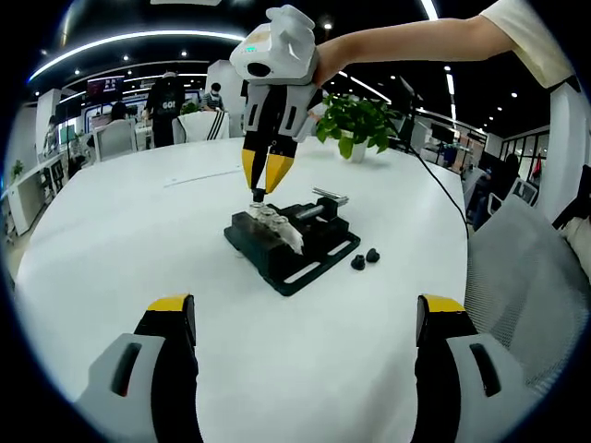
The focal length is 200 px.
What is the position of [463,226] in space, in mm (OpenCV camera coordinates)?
(442, 32, 401)

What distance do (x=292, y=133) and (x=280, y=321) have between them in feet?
0.61

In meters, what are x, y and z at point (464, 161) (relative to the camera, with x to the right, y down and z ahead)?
(4.101, -1.342, 3.543)

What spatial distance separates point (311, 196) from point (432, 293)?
0.30m

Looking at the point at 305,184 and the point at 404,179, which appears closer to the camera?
the point at 305,184

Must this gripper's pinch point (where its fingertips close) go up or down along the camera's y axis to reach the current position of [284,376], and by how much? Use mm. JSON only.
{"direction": "down", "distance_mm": 66}

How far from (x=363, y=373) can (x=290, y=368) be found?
61mm

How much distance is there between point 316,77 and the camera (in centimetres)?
17.5

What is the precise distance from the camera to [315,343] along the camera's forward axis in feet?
0.47

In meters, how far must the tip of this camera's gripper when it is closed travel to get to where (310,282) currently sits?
0.09

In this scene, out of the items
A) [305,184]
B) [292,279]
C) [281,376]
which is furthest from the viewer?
[305,184]

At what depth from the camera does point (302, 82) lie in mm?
164

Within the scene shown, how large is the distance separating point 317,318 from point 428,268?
0.19 meters

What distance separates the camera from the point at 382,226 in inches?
13.38

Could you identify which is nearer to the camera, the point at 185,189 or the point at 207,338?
the point at 207,338

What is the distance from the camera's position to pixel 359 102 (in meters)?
0.69

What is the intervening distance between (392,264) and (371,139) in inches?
27.67

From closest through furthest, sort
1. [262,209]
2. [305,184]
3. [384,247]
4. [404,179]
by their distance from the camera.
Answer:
[262,209]
[384,247]
[305,184]
[404,179]

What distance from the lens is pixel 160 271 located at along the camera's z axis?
0.584 ft

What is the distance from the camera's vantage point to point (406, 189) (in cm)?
58.0

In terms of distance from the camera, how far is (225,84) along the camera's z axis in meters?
3.98

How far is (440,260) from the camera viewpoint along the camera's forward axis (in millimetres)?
261

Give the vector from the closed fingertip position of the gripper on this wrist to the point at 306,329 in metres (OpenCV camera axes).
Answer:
(0.000, 0.045, 0.040)

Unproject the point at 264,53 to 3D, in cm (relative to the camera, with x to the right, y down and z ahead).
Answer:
(-3.1, -13.2, 11.8)

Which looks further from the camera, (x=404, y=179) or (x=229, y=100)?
(x=229, y=100)

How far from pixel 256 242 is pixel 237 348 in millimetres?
107

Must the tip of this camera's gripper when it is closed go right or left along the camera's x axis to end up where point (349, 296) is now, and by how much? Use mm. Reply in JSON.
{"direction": "right", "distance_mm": 48}
